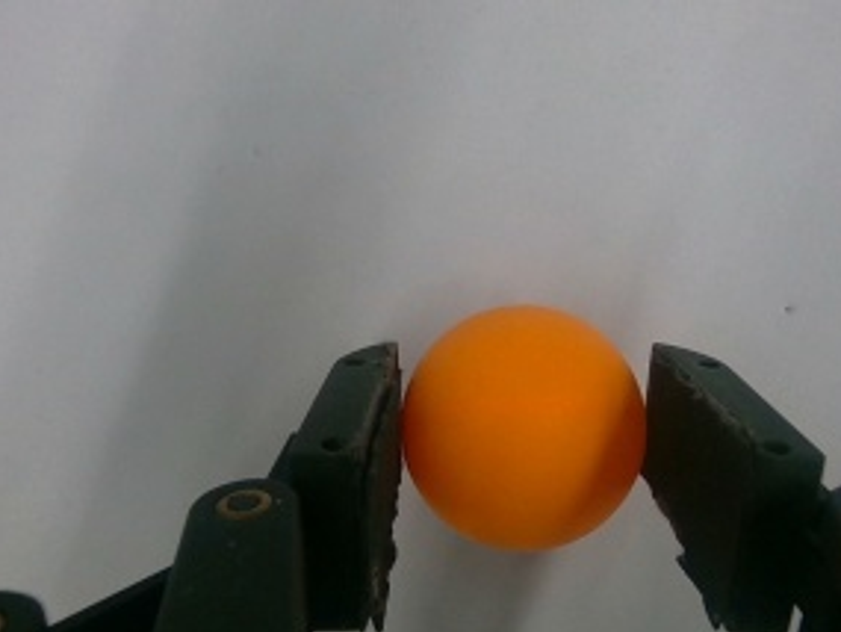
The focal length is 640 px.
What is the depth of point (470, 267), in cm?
13.8
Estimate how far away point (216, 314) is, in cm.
14.3
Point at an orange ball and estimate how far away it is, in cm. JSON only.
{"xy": [523, 403], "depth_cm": 8.0}
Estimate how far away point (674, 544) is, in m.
0.136
